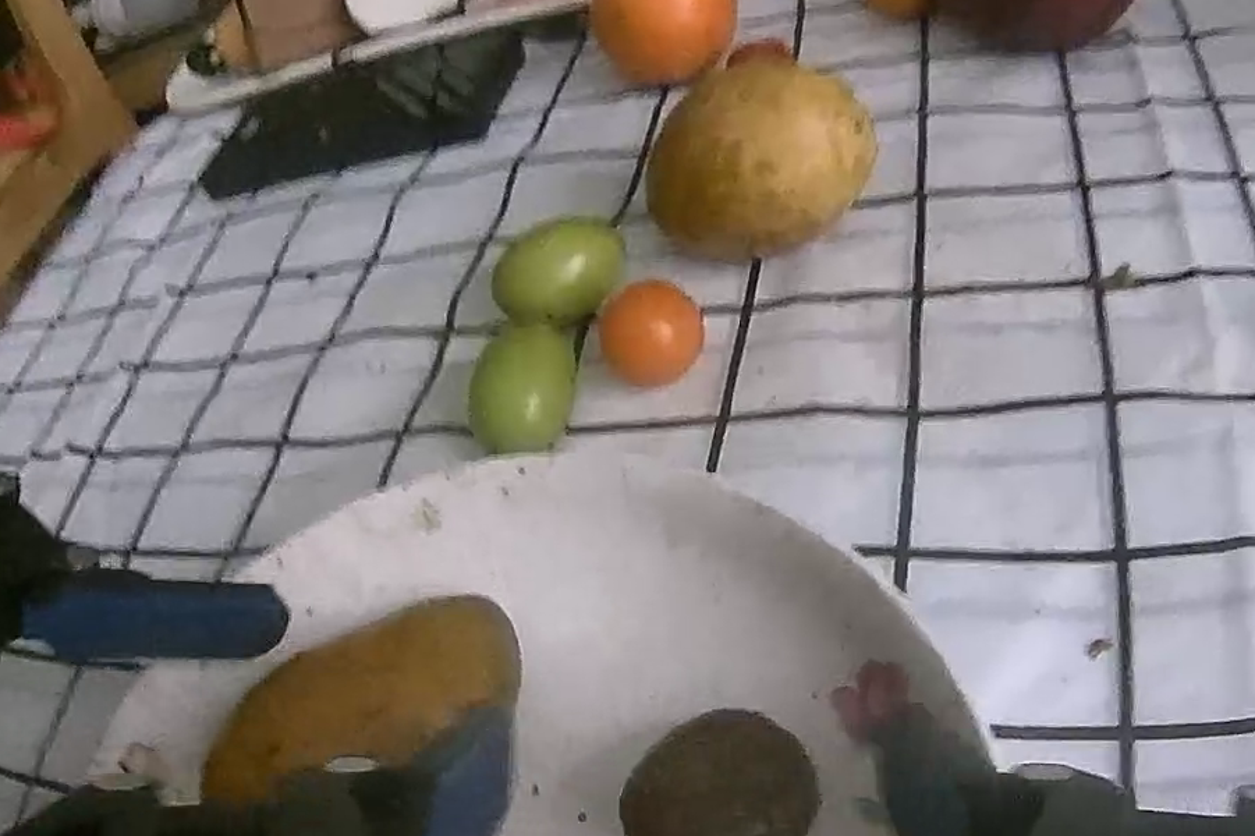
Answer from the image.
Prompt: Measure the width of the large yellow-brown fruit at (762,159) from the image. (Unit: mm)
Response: 60 mm.

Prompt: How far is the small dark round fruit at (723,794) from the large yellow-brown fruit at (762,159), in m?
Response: 0.16 m.

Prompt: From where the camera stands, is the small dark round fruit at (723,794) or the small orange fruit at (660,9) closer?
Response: The small dark round fruit.

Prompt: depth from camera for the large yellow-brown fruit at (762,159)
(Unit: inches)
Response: 10 in.

